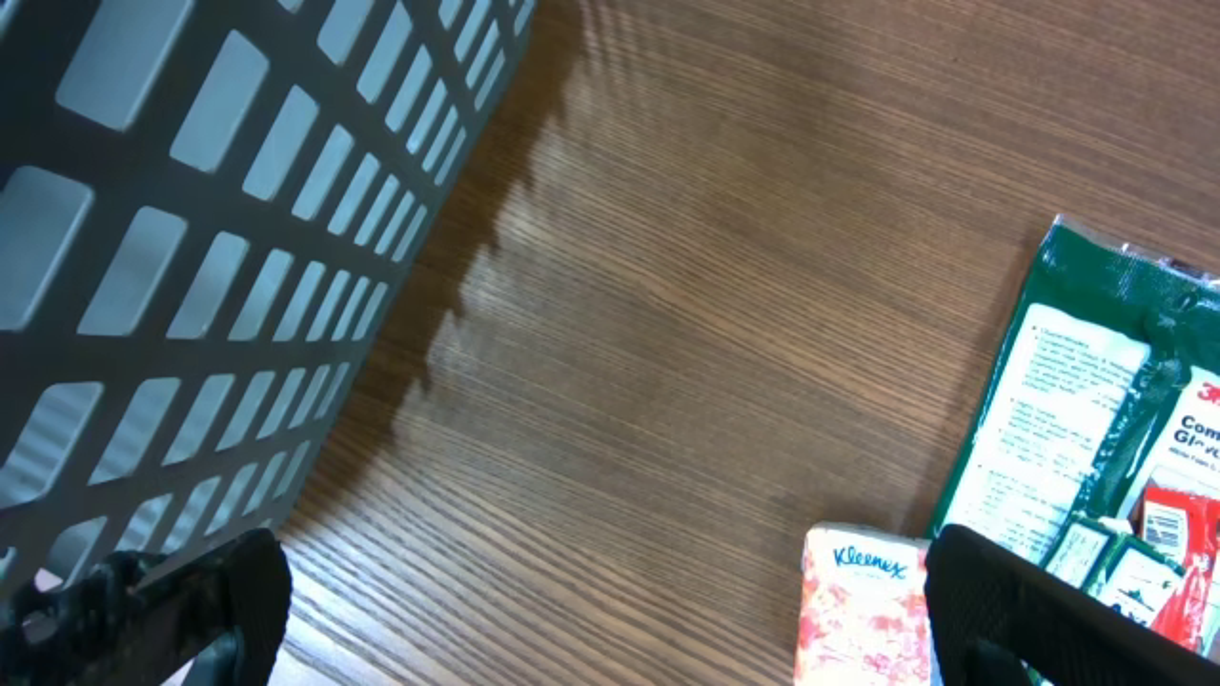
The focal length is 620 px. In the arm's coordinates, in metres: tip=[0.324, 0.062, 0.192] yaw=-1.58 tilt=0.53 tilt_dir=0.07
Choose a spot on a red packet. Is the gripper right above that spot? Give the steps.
Red packet: pixel (1179, 515)
Going straight down, the gripper lands at: (628, 446)
Error right in the image ≈ 0.240 m
Error up in the image ≈ -0.027 m
Image right, in the arm's axes = (cos(yaw), sin(yaw)) = (cos(-1.58), sin(-1.58)) = (-0.009, -1.000)
Image up, in the arm's axes = (-sin(yaw), cos(yaw)) = (1.000, -0.009)
Move = error right × image right + error up × image up = 0.240 × (-0.009, -1.000) + (-0.027) × (1.000, -0.009) = (-0.029, -0.240) m
Goal = tip + move = (0.324, 0.062) + (-0.029, -0.240) = (0.295, -0.178) m
Distance to move = √((-0.029)² + (-0.240)²) = 0.242 m
Lined up (within 0.02 m)? 0.242 ≥ 0.02, so no
